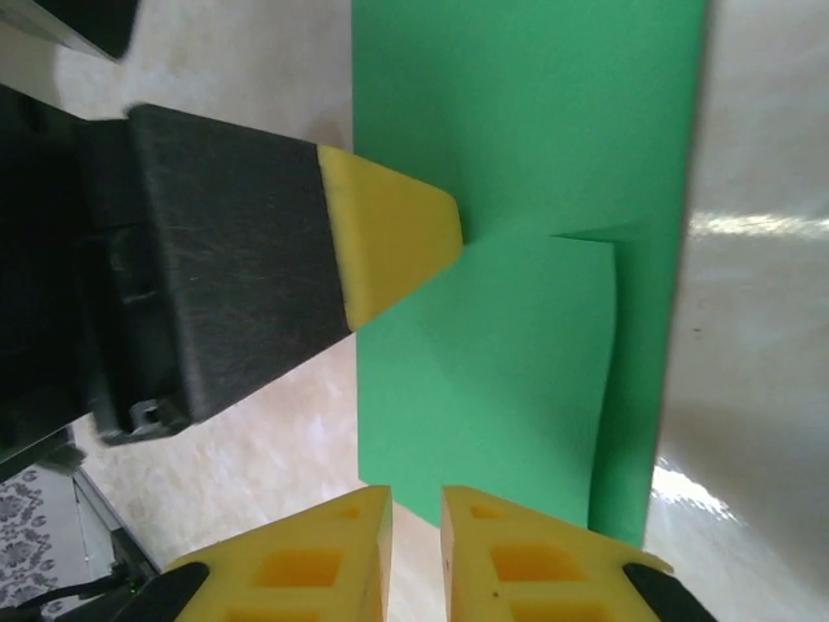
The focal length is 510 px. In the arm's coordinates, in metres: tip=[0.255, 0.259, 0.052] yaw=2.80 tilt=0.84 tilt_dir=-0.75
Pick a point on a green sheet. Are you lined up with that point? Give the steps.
Green sheet: pixel (505, 376)
Where the gripper would land if it went straight down: (536, 448)
Error right in the picture ~ -0.009 m
Error up in the picture ~ 0.016 m
Picture right, in the arm's axes = (cos(yaw), sin(yaw)) = (cos(2.80), sin(2.80)) = (-0.942, 0.335)
Picture up, in the arm's axes = (-sin(yaw), cos(yaw)) = (-0.335, -0.942)
Move = error right * picture right + error up * picture up = -0.009 * (-0.942, 0.335) + 0.016 * (-0.335, -0.942) = (0.003, -0.018) m
Target = tip + move = (0.255, 0.259) + (0.003, -0.018) = (0.258, 0.241) m
Distance to move = sqrt(0.003**2 + (-0.018)**2) = 0.018 m
Lined up (within 0.02 m)? 0.018 < 0.02, so yes
